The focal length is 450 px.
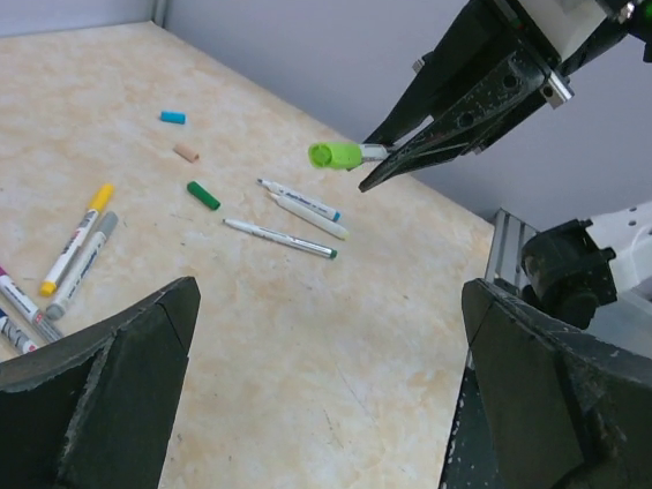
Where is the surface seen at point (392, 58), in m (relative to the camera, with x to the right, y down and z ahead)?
(0.109, -0.303, 0.721)

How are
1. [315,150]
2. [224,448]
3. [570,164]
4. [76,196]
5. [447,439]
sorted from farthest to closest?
[570,164]
[76,196]
[447,439]
[224,448]
[315,150]

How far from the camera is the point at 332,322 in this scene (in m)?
0.445

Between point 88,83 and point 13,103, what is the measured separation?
10.7 centimetres

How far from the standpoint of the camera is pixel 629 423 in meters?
0.066

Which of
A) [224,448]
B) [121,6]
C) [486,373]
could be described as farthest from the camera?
[121,6]

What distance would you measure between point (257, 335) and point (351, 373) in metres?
0.091

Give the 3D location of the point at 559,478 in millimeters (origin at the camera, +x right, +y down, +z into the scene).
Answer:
(45, 45, 87)

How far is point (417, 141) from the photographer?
273 mm

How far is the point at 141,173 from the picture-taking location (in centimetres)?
49.4

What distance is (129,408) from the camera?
0.328 feet

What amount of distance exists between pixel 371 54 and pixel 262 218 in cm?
38.3

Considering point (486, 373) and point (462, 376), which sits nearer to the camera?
point (486, 373)

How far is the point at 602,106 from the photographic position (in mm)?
643

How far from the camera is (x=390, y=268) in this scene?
0.544 meters

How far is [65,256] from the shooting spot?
370mm

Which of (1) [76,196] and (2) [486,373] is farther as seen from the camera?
(1) [76,196]

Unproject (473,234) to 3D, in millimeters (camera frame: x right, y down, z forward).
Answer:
(224, -15, 683)

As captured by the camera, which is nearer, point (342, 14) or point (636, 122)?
point (636, 122)

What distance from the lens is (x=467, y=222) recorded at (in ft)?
2.314

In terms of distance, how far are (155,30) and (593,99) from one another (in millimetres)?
723

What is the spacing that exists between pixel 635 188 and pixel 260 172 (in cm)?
56.8

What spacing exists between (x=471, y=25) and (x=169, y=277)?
1.034ft
